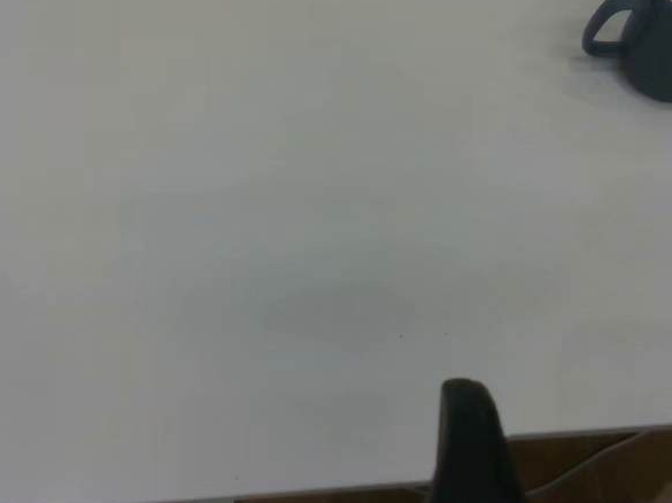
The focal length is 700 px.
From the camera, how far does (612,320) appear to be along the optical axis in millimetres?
493

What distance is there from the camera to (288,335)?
494mm

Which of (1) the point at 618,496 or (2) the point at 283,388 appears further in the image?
(1) the point at 618,496

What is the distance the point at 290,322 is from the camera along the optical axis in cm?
49.8

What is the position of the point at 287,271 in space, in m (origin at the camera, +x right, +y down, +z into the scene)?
(-0.035, 0.015, 0.516)

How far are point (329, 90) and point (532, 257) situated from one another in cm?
21.7

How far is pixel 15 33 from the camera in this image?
62.4 centimetres

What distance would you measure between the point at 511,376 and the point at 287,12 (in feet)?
1.214

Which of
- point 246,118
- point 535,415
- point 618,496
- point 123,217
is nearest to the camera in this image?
point 535,415

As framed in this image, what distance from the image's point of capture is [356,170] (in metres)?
0.554

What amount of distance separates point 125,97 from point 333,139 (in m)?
0.177

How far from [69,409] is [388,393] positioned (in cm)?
21.3

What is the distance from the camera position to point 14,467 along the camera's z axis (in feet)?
1.504

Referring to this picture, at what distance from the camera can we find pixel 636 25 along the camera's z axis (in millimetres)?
549

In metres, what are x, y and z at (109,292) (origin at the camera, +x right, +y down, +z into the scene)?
(-0.163, 0.030, 0.512)

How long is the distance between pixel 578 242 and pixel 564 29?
208 mm

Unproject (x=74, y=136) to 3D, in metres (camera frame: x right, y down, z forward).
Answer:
(-0.209, -0.092, 0.574)

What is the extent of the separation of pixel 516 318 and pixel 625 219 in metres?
0.120

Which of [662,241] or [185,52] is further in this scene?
[185,52]

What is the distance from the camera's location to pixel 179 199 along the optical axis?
1.790 ft

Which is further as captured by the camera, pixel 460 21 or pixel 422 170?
pixel 460 21

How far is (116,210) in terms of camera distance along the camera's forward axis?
1.780 feet

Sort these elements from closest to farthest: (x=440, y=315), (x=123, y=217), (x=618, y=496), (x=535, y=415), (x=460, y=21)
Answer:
1. (x=535, y=415)
2. (x=440, y=315)
3. (x=123, y=217)
4. (x=460, y=21)
5. (x=618, y=496)
